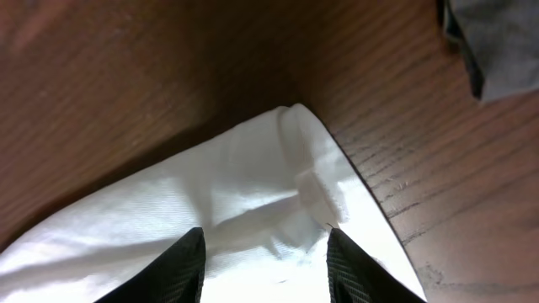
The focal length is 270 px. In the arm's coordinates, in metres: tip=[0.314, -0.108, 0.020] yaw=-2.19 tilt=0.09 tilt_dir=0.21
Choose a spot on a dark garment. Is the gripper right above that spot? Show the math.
Dark garment: at (491, 25)
Spot straight below the gripper: (271, 209)
Gap right in the picture ≈ 0.064 m
Gap up in the picture ≈ 0.072 m
Picture right, in the arm's axes = (cos(yaw), sin(yaw)) = (cos(-2.19), sin(-2.19)) = (-0.580, -0.814)
Picture up, in the arm's axes = (-sin(yaw), cos(yaw)) = (0.814, -0.580)
Move = gap right · picture right + gap up · picture up = 0.064 · (-0.580, -0.814) + 0.072 · (0.814, -0.580) = (0.021, -0.094) m
New position = tip + move = (0.314, -0.108) + (0.021, -0.094) = (0.335, -0.202) m
Distance to move = √(0.021² + (-0.094)²) = 0.096 m
Lined up (within 0.02 m)? 0.096 ≥ 0.02, so no
